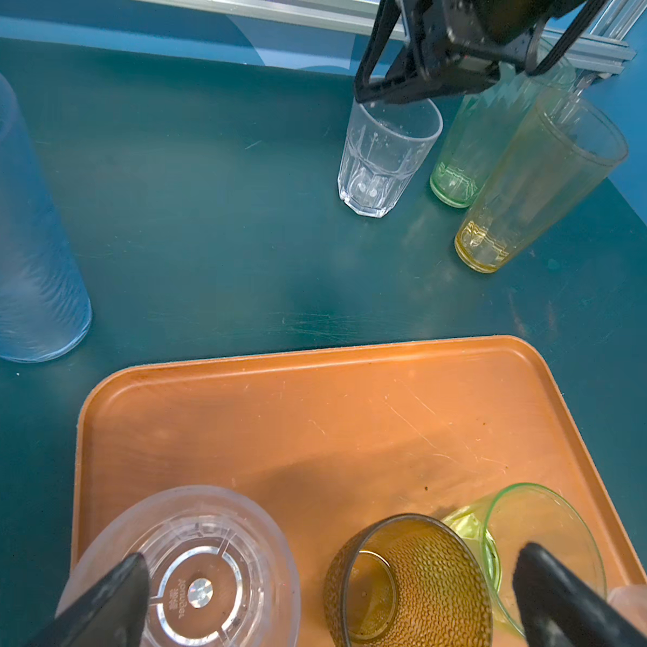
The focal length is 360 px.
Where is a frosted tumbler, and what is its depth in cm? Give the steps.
Pixel: (400, 153)
Endpoints: (344, 147), (422, 162)
Size in the image = sqrt((422 - 344)**2 + (162 - 147)**2) = 79 px
True size ~ 7.3 cm
Depth = focal length * true size / size in the image = 360 * 7.3 / 79 = 33.3 cm
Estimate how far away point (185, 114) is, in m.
0.37
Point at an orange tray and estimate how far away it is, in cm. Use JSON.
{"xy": [350, 436], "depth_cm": 26.7}
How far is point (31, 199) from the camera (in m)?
0.16
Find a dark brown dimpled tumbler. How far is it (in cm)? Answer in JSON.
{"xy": [404, 585], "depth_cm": 22.1}
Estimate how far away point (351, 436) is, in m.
0.27
